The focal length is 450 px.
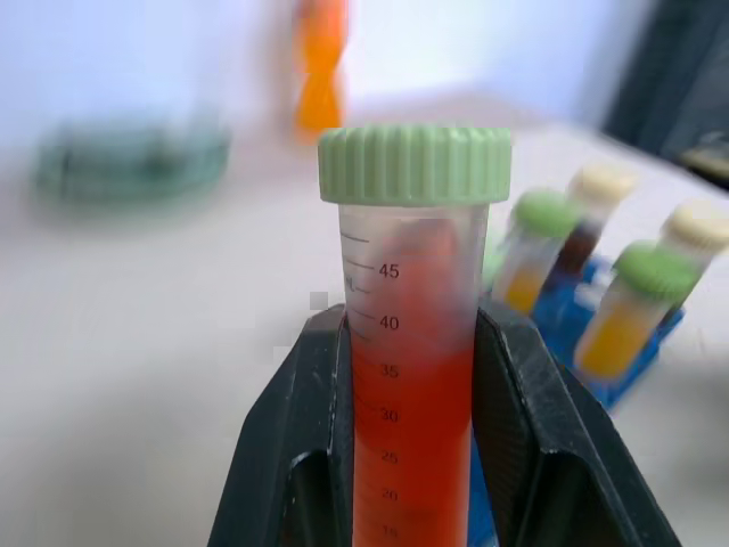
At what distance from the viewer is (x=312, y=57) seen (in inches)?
21.10

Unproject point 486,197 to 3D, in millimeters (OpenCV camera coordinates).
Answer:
(19, -12, 70)

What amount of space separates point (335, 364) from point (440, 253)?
2.5 centimetres

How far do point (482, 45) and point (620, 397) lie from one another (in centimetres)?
69.0

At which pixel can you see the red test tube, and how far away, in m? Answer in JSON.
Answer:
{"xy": [412, 377], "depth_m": 0.079}

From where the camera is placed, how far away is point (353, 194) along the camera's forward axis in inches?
2.71

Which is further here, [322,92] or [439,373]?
[322,92]

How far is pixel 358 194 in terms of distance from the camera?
0.225ft

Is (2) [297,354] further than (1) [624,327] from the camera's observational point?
No

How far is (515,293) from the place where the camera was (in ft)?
0.91

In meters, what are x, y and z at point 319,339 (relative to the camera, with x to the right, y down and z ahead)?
(-0.008, 0.012, 0.080)

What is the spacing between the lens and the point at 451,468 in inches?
3.49

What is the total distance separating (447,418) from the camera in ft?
0.27

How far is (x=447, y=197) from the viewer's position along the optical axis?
67 mm

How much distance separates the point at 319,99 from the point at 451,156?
1.789ft

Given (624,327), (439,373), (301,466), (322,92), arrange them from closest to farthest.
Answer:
(301,466) → (439,373) → (624,327) → (322,92)

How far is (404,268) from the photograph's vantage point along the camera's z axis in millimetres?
73
